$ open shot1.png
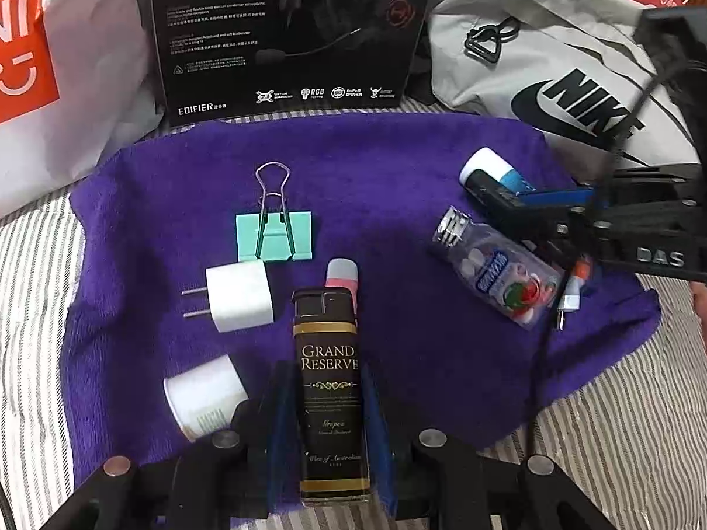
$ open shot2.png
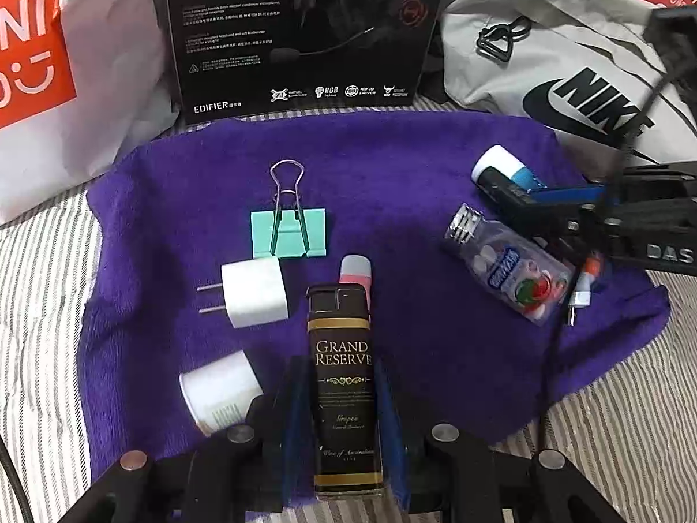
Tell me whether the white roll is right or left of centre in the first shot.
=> left
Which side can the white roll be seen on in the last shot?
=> left
